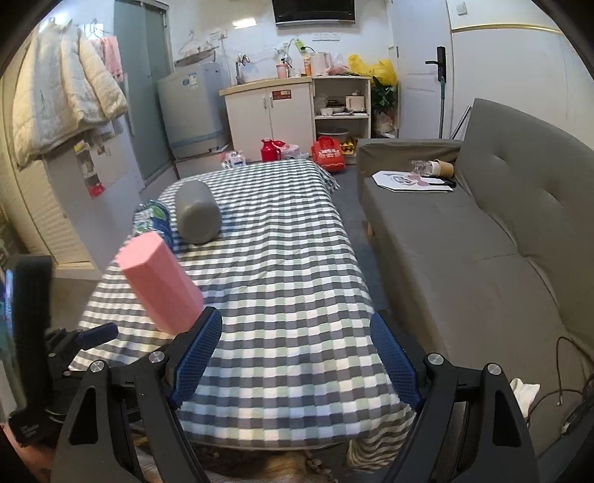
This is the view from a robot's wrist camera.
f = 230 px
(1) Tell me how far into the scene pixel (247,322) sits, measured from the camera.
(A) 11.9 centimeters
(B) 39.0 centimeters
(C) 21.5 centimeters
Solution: C
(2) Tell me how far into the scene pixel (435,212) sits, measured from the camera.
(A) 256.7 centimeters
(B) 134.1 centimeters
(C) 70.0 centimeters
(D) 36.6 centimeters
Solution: C
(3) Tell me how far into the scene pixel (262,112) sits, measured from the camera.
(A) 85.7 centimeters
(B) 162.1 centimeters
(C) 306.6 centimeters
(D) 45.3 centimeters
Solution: B
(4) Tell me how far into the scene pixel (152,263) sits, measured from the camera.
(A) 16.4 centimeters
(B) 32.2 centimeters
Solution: A
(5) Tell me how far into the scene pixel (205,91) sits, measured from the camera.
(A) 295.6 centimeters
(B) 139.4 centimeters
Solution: B
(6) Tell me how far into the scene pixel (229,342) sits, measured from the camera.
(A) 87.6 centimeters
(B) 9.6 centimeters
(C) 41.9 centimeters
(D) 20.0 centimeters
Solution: D
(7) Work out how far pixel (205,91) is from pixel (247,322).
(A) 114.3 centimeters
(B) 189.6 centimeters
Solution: B
